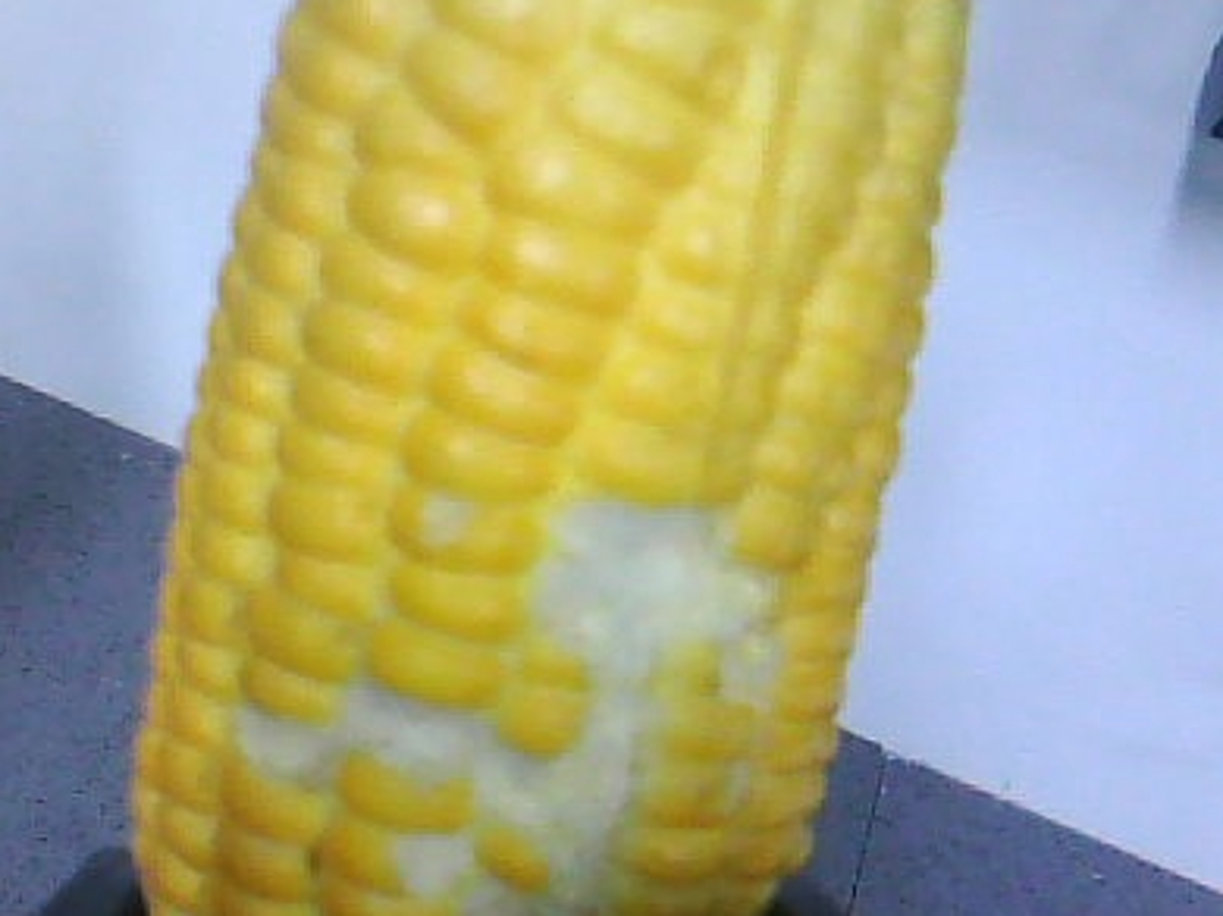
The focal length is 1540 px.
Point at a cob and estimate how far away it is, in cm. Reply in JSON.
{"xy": [569, 321], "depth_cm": 8.5}
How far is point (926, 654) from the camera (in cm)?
57.0
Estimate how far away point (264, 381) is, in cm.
9.1
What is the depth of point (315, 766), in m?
0.093
